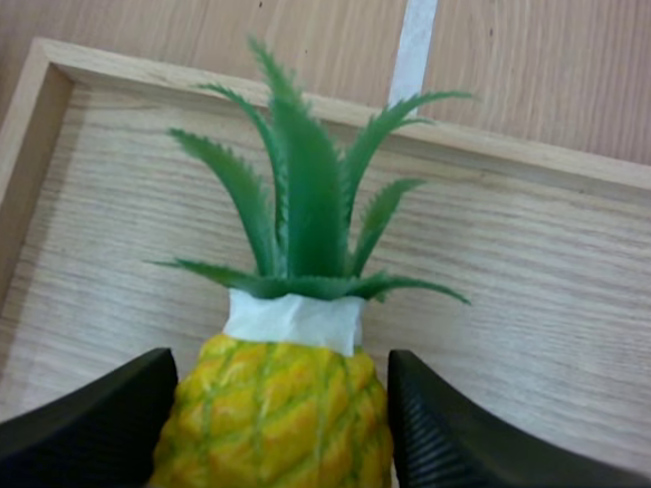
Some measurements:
Prompt: What's the camera depth reading for pixel (112, 367)?
Response: about 147 mm

Prompt: distance from pixel (112, 367) to pixel (88, 72)?
Response: about 102 mm

Prompt: What's the depth to pixel (360, 408)?
Response: about 94 mm

Prompt: What's the distance to pixel (611, 199) from the camera position?
Response: about 149 mm

Prompt: What is the true 3D distance from pixel (360, 408) to pixel (611, 199)?
Response: about 119 mm

Prompt: Is distance camera to pixel (88, 72) smaller than 80 mm? (Y/N)
Response: N

Prompt: Which sits closer to the camera, pixel (179, 50) or pixel (420, 293), in this frame?
Response: pixel (420, 293)

Prompt: Distance, pixel (563, 285) to pixel (179, 50)?
Response: about 169 mm

